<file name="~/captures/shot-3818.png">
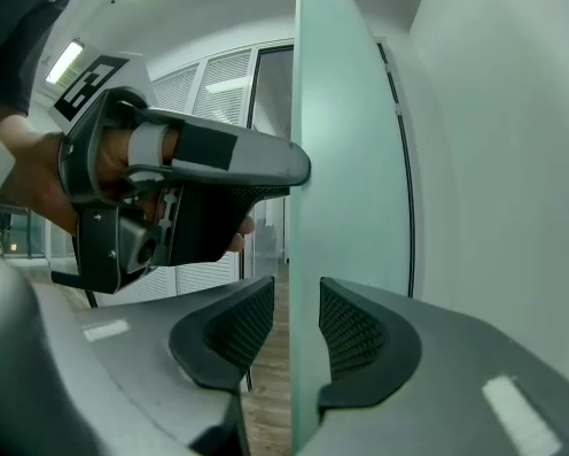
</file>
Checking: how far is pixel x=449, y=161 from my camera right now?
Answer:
550 millimeters
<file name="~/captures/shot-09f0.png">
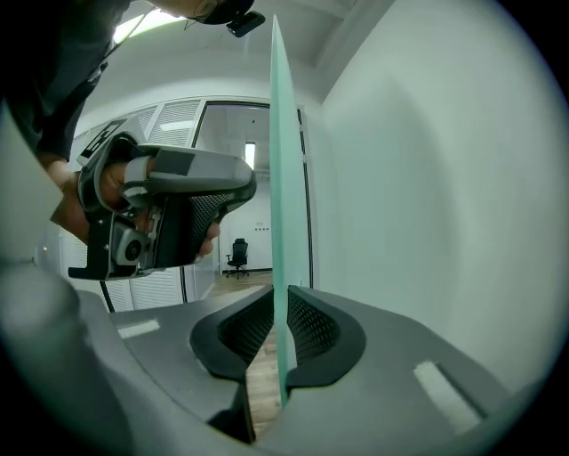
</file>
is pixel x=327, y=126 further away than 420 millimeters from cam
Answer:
yep
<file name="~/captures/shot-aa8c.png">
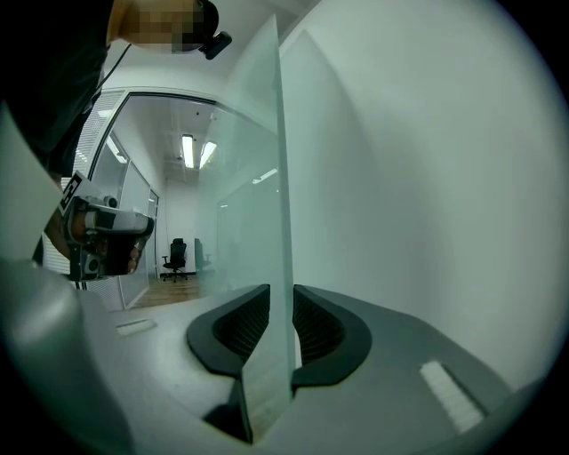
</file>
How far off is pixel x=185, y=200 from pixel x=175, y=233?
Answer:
860 millimeters
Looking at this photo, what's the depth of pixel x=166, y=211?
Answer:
2658 millimeters
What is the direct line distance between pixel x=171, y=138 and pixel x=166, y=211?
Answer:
1697 millimeters
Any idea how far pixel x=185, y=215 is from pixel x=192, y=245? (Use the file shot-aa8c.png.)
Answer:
783 millimeters
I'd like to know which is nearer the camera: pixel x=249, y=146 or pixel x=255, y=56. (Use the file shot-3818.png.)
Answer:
pixel x=249, y=146
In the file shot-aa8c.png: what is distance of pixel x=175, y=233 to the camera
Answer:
2752 millimeters
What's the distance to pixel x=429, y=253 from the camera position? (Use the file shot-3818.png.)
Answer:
599 millimeters
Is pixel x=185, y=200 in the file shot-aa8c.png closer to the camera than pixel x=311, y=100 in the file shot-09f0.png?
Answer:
nope
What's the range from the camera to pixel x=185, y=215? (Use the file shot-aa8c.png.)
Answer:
2920 millimeters
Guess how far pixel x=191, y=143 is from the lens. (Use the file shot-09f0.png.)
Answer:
713 millimeters
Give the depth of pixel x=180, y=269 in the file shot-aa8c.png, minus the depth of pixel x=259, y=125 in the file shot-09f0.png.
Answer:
490 millimeters
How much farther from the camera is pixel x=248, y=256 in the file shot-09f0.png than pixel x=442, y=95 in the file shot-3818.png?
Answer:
3026 millimeters
